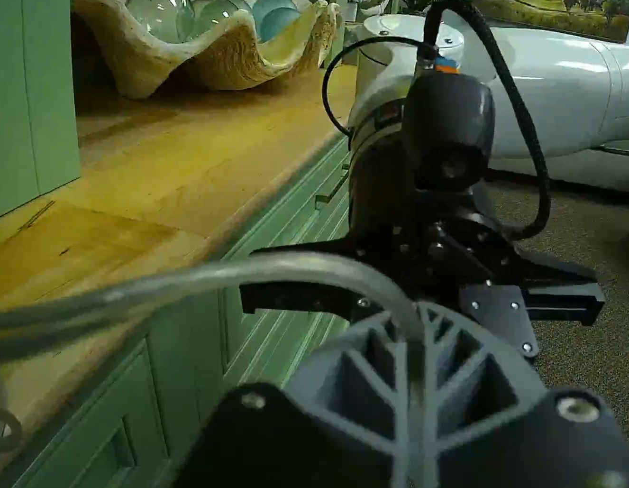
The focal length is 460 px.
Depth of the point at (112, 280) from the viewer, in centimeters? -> about 30.7cm
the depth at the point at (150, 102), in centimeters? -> about 69.2cm
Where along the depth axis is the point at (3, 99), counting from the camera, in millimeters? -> about 335mm
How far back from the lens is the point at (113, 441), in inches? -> about 13.2in
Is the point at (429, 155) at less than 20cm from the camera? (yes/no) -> yes
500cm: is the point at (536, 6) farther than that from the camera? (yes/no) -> no
